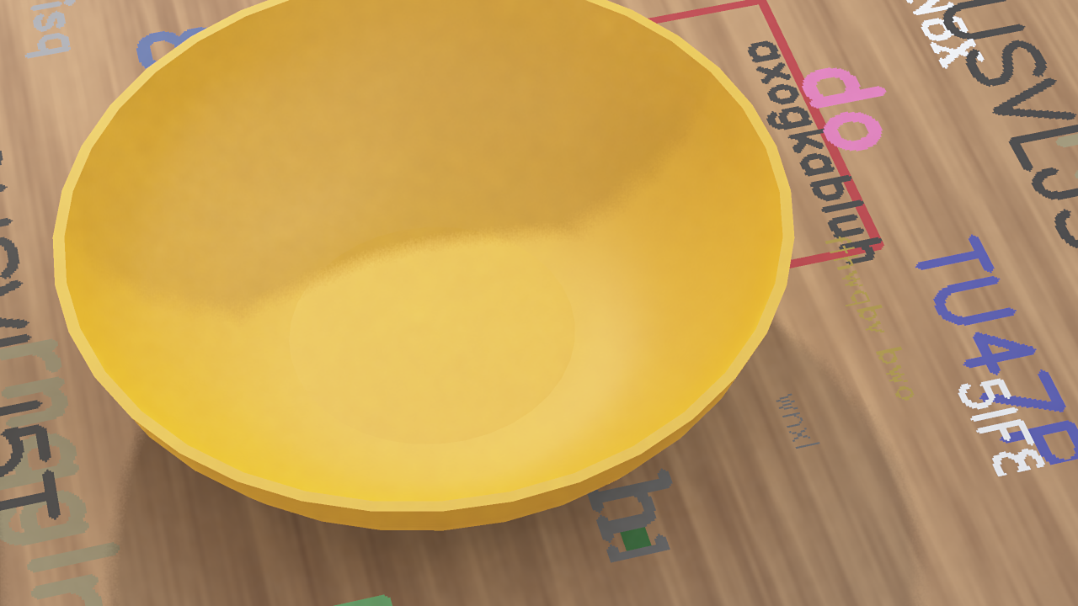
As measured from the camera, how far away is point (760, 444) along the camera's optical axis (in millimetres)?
655

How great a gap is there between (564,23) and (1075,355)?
0.563 ft

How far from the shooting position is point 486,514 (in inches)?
23.08

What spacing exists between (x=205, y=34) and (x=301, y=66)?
0.032m

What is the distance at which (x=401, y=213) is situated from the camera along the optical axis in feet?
2.318

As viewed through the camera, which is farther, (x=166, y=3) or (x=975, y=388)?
(x=166, y=3)

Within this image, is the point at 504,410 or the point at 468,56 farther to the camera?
the point at 468,56

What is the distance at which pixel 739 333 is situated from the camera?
2.084ft

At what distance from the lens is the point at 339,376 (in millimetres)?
667

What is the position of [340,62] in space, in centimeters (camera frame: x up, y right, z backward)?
(7.0, -5.8, -71.0)

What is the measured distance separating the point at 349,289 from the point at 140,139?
7.1 centimetres

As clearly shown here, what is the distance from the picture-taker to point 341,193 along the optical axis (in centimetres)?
70.8

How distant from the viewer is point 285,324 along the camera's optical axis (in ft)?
2.231

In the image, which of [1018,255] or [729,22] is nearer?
[1018,255]

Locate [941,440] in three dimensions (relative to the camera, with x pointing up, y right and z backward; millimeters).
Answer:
(-37, 108, -655)

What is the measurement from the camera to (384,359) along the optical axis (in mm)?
671

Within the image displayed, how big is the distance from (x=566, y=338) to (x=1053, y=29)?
199 mm
